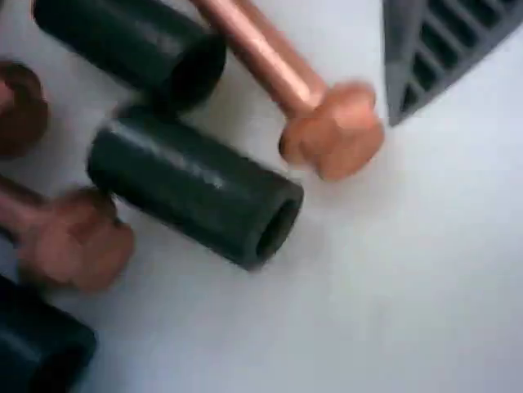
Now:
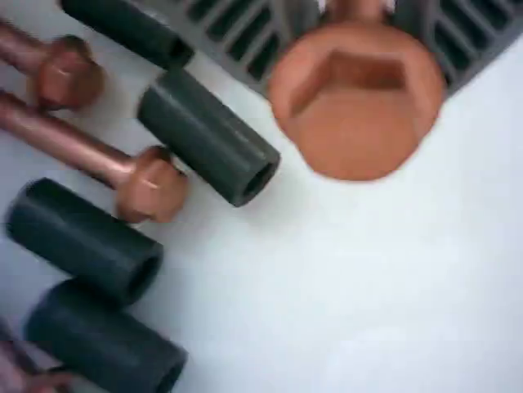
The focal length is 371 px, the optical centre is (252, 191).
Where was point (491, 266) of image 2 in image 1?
out of view
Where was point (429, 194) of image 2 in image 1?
[512, 164]
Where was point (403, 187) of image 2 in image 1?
[482, 146]
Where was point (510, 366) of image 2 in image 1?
out of view
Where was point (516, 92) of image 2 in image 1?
out of view
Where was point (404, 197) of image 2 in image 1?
[478, 162]
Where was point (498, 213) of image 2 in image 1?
out of view
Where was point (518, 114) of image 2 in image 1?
out of view
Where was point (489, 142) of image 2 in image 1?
out of view
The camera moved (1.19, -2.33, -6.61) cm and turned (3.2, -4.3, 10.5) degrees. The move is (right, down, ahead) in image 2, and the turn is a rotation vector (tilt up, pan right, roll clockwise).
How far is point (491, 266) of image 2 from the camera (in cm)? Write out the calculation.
Same point in image 1: out of view, so can't triangulate
Depth ≈ 21.9 cm
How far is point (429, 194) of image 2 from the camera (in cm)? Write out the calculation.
Same point in image 1: (512, 164)
Lens distortion: small
Corrected for the turn = (512, 164) rotated by (-3.2, 4.3, -10.5) degrees = (546, 132)
Disparity in x = 546 - 429 = 117 px
Pixels from centre = 546 - 252 = 294 px
Depth = (focal length × move right - pixels from centre × move ahead) / disparity = (371 × 1.19 - 294 × (-6.61)) / 117 = (441.49 - (-1943.34)) / 117 = 2384.83 / 117 = 20.4 cm
